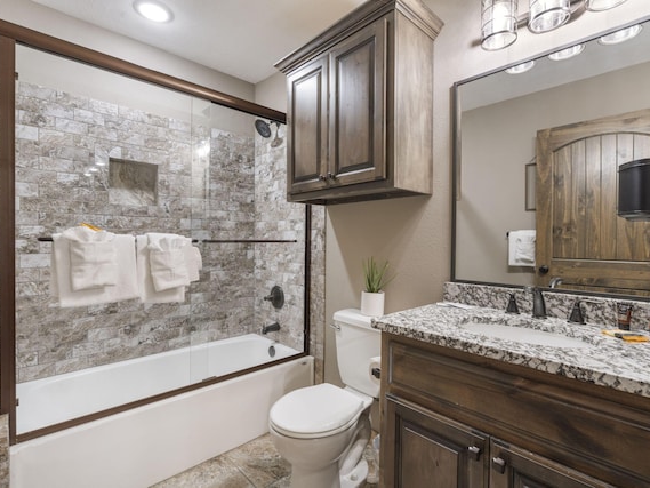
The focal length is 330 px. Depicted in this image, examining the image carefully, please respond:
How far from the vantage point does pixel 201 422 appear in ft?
6.22

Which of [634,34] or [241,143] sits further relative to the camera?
[241,143]

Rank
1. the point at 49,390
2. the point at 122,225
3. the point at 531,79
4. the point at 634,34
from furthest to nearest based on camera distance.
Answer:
the point at 122,225 → the point at 49,390 → the point at 531,79 → the point at 634,34

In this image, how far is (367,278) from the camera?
194cm

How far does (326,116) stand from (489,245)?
102cm

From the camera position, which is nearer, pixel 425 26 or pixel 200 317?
pixel 425 26

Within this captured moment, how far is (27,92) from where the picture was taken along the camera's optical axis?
2.03m

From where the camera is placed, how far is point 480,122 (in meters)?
1.55

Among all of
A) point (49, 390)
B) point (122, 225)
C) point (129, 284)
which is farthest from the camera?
point (122, 225)

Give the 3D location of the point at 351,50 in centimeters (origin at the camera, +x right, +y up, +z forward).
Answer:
(13, 92, 158)

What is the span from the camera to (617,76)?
1.19m

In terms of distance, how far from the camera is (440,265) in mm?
1684

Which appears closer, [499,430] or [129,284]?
[499,430]

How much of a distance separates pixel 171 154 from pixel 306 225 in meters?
1.21

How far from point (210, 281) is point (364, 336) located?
59.1 inches

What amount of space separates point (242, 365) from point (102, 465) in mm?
989

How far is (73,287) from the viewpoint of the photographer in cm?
151

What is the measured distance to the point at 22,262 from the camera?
2.07 m

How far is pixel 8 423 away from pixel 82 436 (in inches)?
11.1

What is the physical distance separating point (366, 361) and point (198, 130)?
210 cm

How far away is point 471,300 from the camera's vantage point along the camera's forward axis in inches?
60.6

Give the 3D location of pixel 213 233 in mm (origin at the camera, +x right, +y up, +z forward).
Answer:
(-907, 84, 2714)

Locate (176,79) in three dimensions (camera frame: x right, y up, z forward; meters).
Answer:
(-0.83, 0.92, 1.87)
